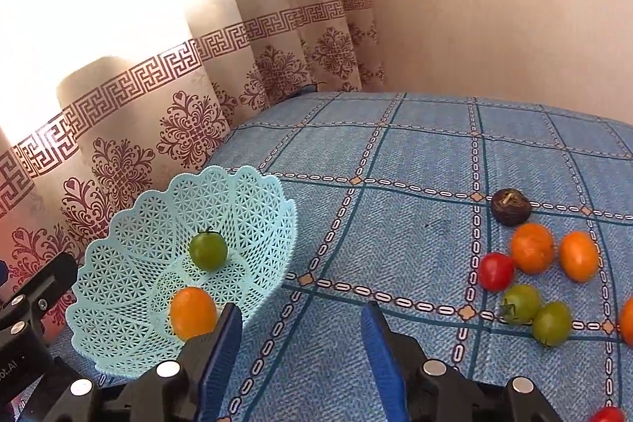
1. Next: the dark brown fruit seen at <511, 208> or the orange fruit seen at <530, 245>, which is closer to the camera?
orange fruit
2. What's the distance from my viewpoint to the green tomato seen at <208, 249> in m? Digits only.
0.256
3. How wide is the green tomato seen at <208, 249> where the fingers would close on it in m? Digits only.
0.034
